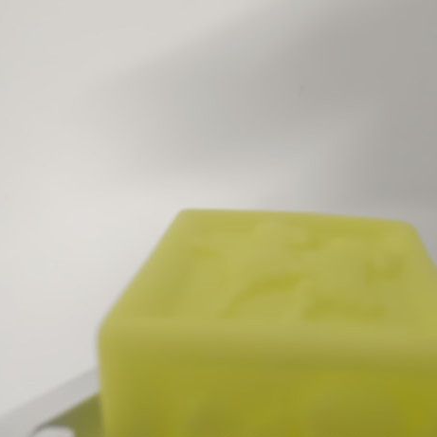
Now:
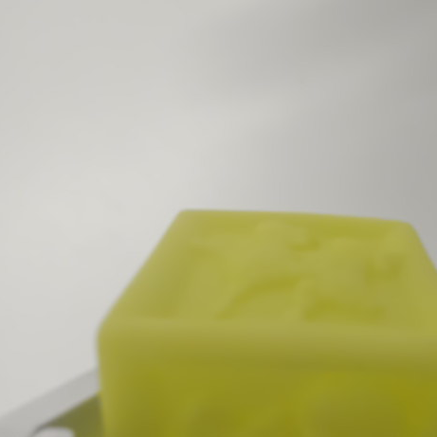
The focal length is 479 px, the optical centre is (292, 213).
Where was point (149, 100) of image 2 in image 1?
[40, 122]
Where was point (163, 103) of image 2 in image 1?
[65, 129]
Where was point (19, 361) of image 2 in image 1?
out of view
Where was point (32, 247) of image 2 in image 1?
out of view
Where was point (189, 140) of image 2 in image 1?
[113, 190]
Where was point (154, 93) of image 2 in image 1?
[49, 111]
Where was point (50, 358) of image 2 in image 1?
out of view
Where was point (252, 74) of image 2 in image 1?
[218, 78]
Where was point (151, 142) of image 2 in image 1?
[48, 193]
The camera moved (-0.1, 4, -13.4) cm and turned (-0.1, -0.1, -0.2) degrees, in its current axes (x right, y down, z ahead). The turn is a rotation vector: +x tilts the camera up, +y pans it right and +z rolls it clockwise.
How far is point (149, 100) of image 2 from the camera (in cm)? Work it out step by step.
Match in image 1: (40, 122)
Lens distortion: small
Corrected for the turn = (40, 122) rotated by (0.1, 0.1, 0.2) degrees = (41, 120)
Shift in x = 41 − 149 = -108 px
Pixels from centre = 41 − 292 = -251 px
Depth = (focal length × move right − pixels from centre × move ahead) ÷ shift = (479 × (-0.1) − (-251) × (-13.4)) ÷ (-108) = (-47.9 − 3363.4) ÷ (-108) = -3411.3 ÷ (-108) = 31.6 cm
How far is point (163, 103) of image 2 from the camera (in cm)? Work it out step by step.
Match in image 1: (65, 129)
Lens distortion: small
Corrected for the turn = (65, 129) rotated by (0.1, 0.1, 0.2) degrees = (66, 127)
Shift in x = 66 − 163 = -97 px
Pixels from centre = 66 − 292 = -226 px
Depth = (focal length × move right − pixels from centre × move ahead) ÷ shift = (479 × (-0.1) − (-226) × (-13.4)) ÷ (-97) = (-47.9 − 3028.4) ÷ (-97) = -3076.3 ÷ (-97) = 31.7 cm
